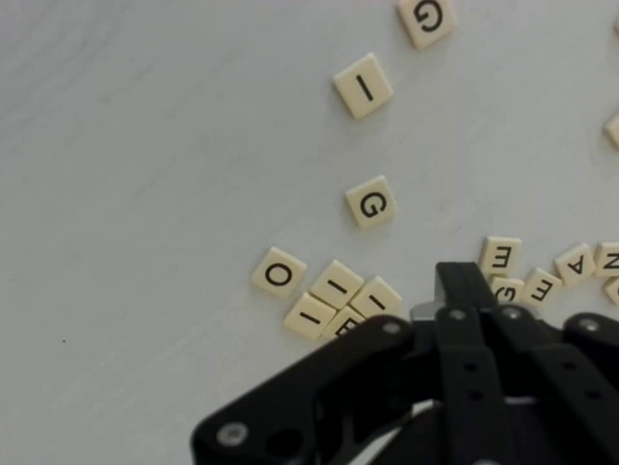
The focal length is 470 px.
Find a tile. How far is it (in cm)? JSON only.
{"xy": [362, 84], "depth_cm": 18.5}
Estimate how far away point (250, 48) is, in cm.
17.0
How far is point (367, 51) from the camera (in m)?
0.18
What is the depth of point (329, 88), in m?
0.18
